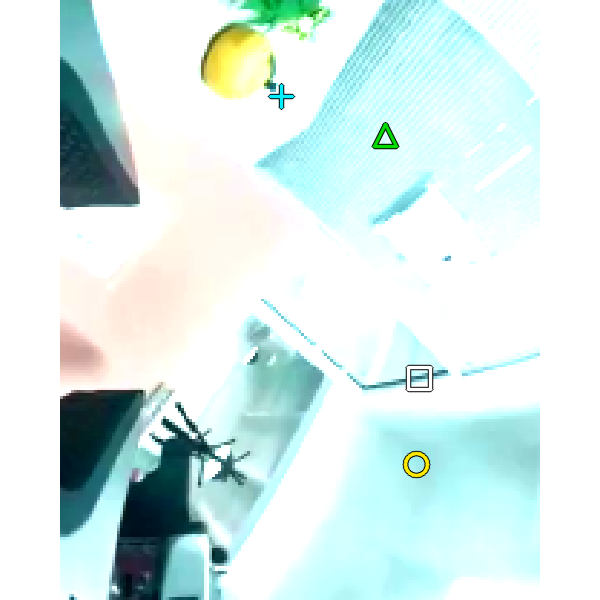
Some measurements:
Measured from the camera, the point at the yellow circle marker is 2.1 metres away.
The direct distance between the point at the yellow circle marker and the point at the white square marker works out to 1.0 metres.
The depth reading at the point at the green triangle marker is 0.9 metres.
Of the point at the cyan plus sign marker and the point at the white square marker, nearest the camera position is the point at the cyan plus sign marker.
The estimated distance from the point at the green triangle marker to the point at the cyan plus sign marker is 0.6 metres.
